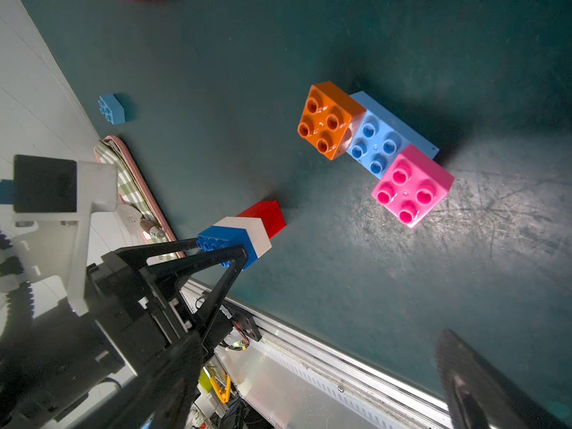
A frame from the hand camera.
How far does the camera sit from the pink brick at (412,185) (inches)? Answer in JSON. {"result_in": 5.0}
is pixel (289,266) closer than 30 inches to the camera
Answer in JSON. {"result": true}
Is pixel (57,351) located more distant from the camera compared to pixel (104,100)? Answer in JSON. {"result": false}
please estimate depth for pixel (31,388)
Give it in inches. Answer in JSON. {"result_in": 6.3}
Pixel (482,271) — depth (inches)? Answer in JSON. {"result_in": 6.2}
Compare the depth of pixel (434,386) and pixel (39,337); which is closer to the camera? Answer in JSON. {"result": "pixel (39,337)"}
Next, the distance between pixel (104,100) and the pink brick at (412,185). Give it in inches. Answer in JSON. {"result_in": 20.6}
Pixel (434,386) to pixel (289,266), how far (inches)? Answer in JSON. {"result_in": 7.8}
